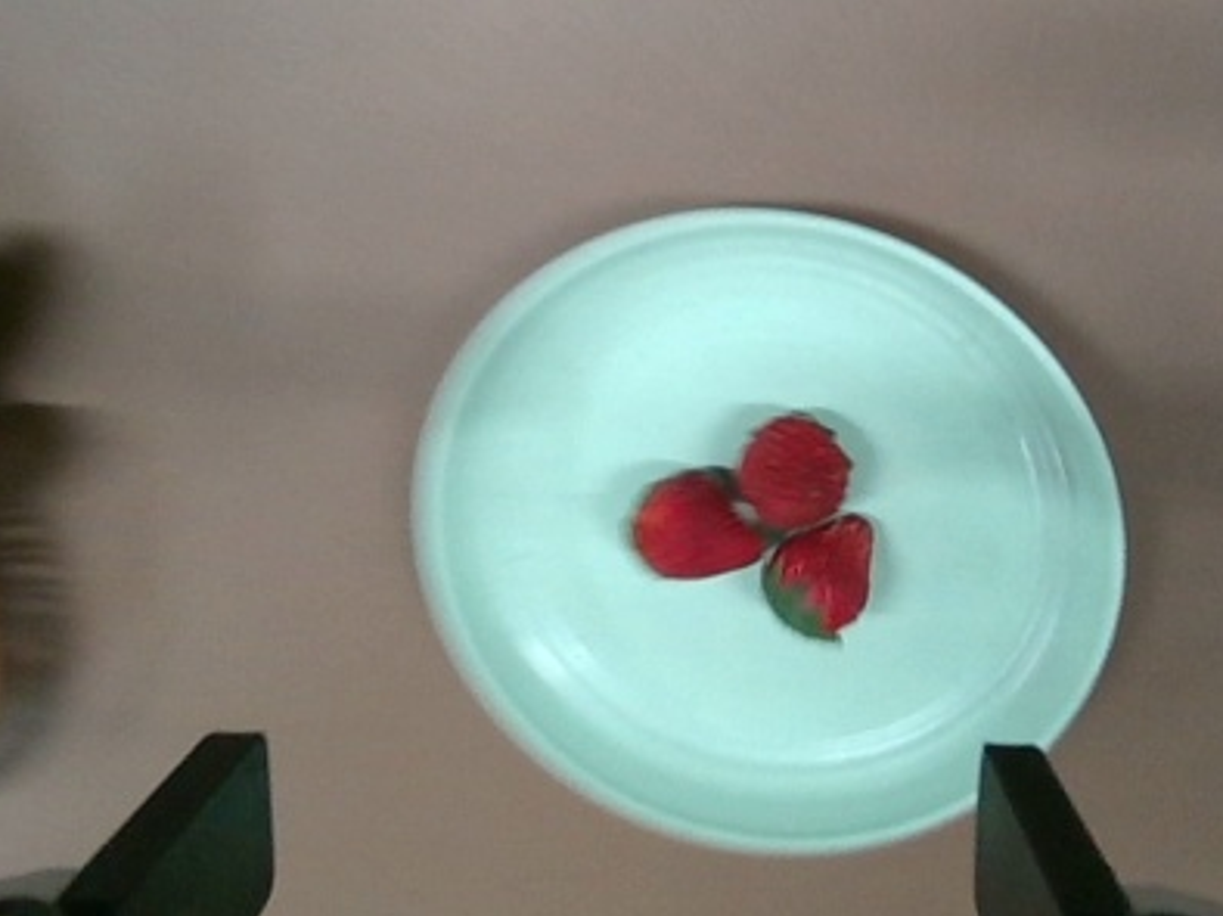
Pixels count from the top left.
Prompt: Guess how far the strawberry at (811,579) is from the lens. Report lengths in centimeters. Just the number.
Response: 33.7

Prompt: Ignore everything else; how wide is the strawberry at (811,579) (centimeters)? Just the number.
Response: 2.9

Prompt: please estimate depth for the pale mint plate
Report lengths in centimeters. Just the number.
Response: 34.9

